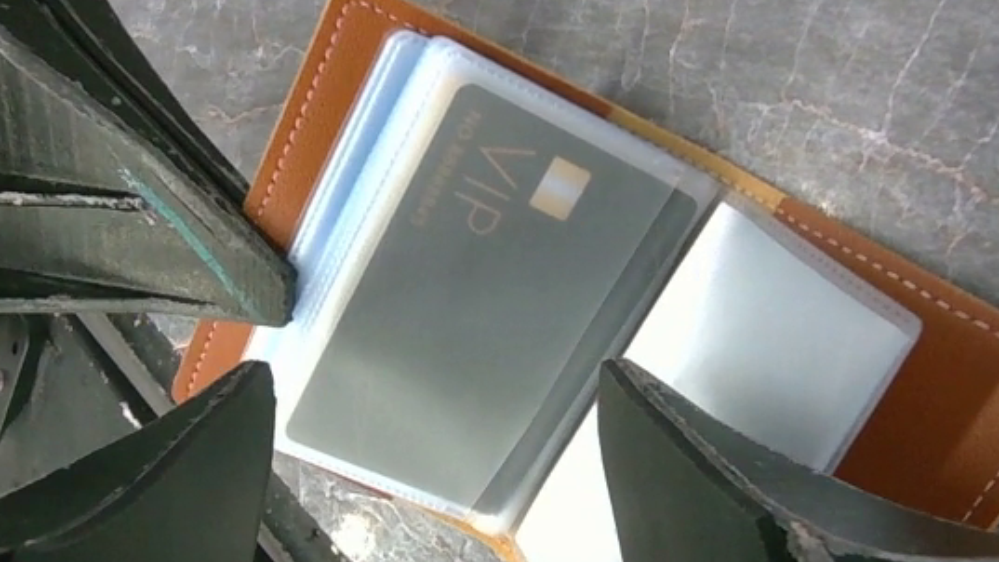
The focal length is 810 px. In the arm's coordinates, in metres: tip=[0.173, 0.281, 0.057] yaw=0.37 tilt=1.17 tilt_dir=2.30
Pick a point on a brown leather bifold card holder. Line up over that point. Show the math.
Brown leather bifold card holder: pixel (990, 397)
Spot straight below the gripper: (501, 379)
Error right in the image ~ 0.082 m
Error up in the image ~ -0.004 m
Image right, in the arm's axes = (cos(yaw), sin(yaw)) = (cos(0.37), sin(0.37)) = (0.932, 0.362)
Image up, in the arm's axes = (-sin(yaw), cos(yaw)) = (-0.362, 0.932)
Move = error right * image right + error up * image up = 0.082 * (0.932, 0.362) + (-0.004) * (-0.362, 0.932) = (0.078, 0.026) m
Goal = tip + move = (0.173, 0.281) + (0.078, 0.026) = (0.251, 0.307) m
Length of the move = sqrt(0.078**2 + 0.026**2) = 0.082 m
Lined up before the move (within 0.02 m)? 0.082 >= 0.02, so no
